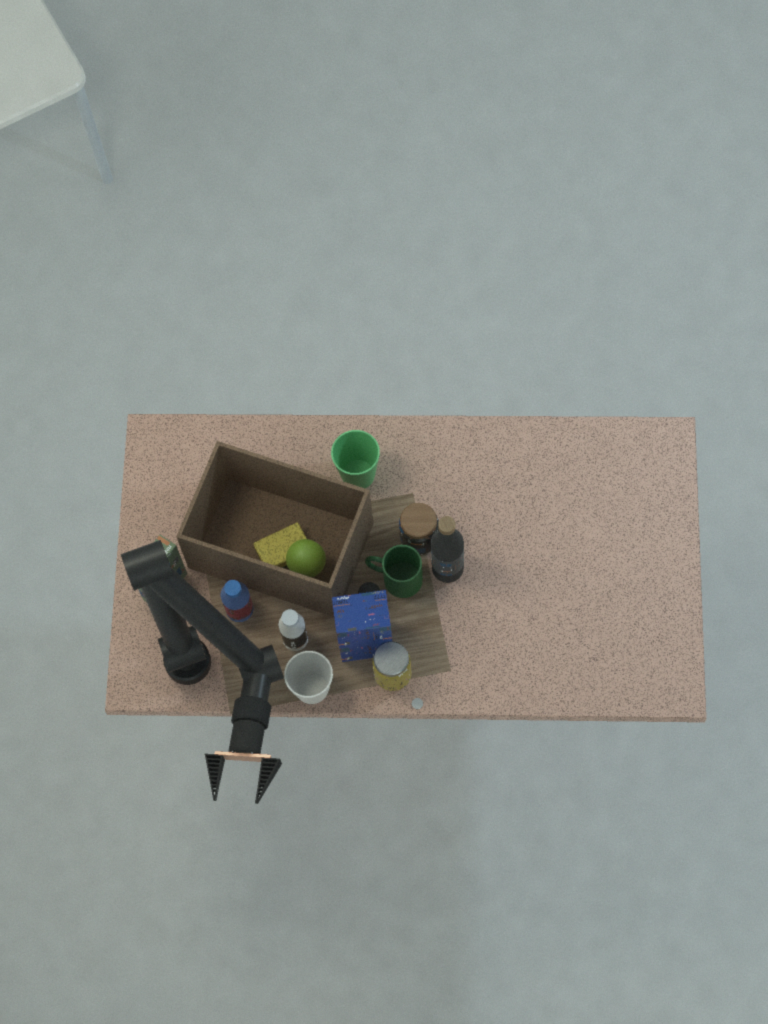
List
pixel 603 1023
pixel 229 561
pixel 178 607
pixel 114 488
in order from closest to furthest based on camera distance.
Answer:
pixel 178 607, pixel 229 561, pixel 603 1023, pixel 114 488

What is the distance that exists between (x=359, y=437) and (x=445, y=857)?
118.7 cm

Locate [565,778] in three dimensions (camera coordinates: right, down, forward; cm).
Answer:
(41.4, 60.8, 447.5)

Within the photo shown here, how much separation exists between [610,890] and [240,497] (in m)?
1.33

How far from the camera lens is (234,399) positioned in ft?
15.92

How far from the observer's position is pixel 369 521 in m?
3.67

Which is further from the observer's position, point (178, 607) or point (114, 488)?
point (114, 488)

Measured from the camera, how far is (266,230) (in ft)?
16.48

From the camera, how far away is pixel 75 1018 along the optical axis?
4.32 m

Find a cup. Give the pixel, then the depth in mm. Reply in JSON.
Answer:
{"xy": [309, 676], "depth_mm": 3612}

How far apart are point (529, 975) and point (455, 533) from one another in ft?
4.23

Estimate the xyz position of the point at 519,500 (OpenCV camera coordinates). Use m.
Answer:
(0.258, -0.022, 3.728)

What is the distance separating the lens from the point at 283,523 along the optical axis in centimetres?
372.5

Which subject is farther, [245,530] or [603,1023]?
[603,1023]

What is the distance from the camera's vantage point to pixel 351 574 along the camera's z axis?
3660 millimetres

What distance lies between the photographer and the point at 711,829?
441.9 cm

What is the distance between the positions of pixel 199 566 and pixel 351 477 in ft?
1.08

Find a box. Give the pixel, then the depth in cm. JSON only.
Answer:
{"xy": [361, 624], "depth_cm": 346.5}

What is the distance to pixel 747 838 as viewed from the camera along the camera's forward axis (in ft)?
14.46
